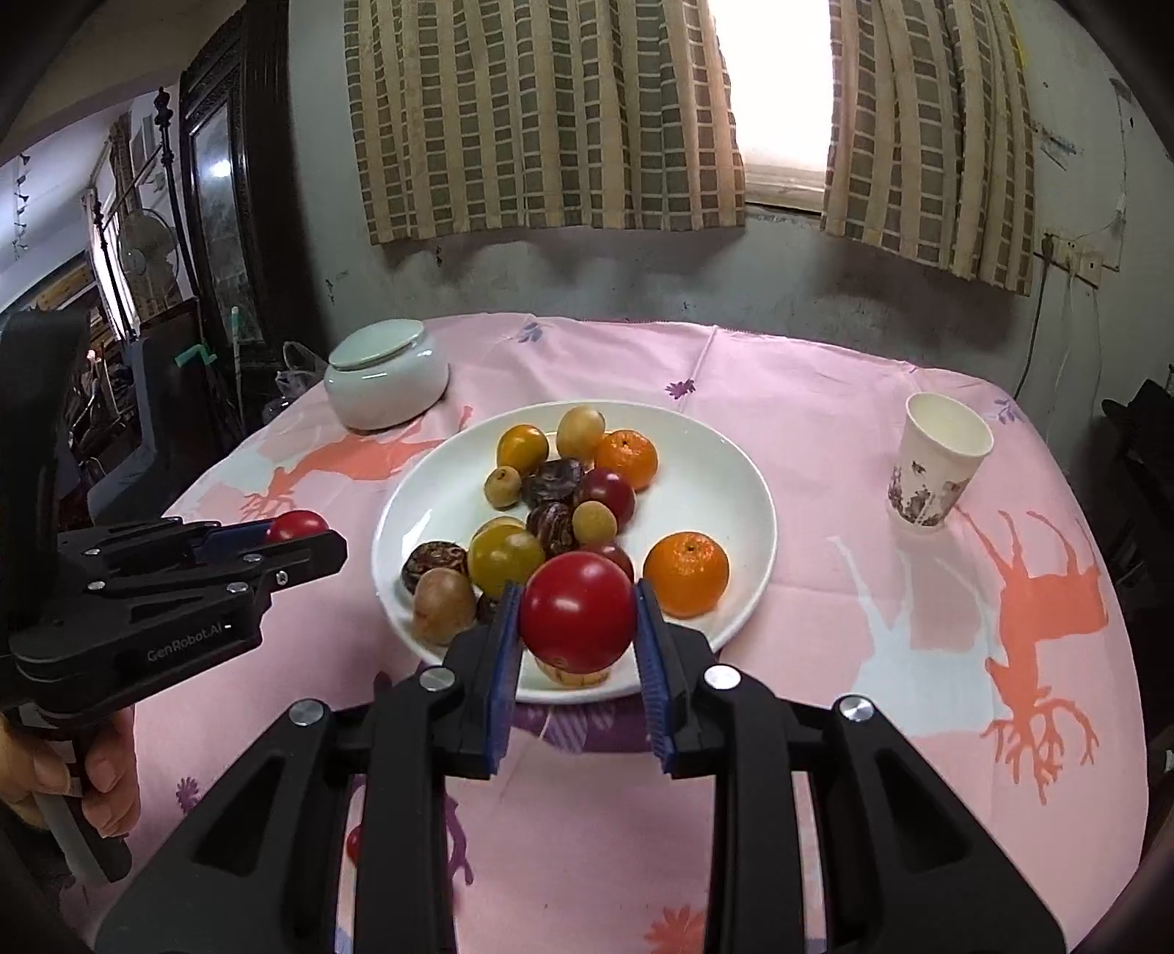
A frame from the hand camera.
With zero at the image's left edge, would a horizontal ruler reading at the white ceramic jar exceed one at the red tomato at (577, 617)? no
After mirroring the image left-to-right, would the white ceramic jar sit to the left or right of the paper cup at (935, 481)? right
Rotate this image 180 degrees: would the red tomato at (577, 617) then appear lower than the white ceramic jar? no
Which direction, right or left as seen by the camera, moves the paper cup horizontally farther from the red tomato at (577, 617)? right
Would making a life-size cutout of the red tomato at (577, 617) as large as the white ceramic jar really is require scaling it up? yes
